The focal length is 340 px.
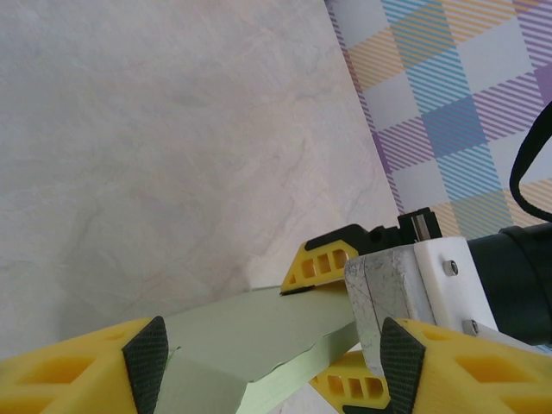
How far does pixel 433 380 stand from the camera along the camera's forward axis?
65mm

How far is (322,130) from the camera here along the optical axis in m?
0.479

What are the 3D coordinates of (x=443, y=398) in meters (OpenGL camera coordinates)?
(0.032, -0.035, -0.062)

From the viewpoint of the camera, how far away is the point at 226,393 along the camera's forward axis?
4.40 inches

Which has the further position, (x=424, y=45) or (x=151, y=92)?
(x=424, y=45)

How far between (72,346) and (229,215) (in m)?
0.234

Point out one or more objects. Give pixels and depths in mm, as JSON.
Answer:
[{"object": "box", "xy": [259, 345], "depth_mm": 142}]

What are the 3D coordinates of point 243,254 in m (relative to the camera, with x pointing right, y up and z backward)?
(-0.025, -0.041, -0.305)

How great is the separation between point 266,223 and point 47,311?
0.200 metres

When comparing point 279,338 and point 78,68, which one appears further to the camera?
point 78,68

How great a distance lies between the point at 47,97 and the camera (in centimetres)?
20.8

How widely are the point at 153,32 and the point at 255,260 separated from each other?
0.716 feet

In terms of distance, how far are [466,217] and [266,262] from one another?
496mm

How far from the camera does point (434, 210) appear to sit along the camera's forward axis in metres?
0.673

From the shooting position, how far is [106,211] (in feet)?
0.721

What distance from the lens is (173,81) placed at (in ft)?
0.952

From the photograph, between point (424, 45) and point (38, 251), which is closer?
point (38, 251)

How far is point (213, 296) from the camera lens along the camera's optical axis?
10.59 inches
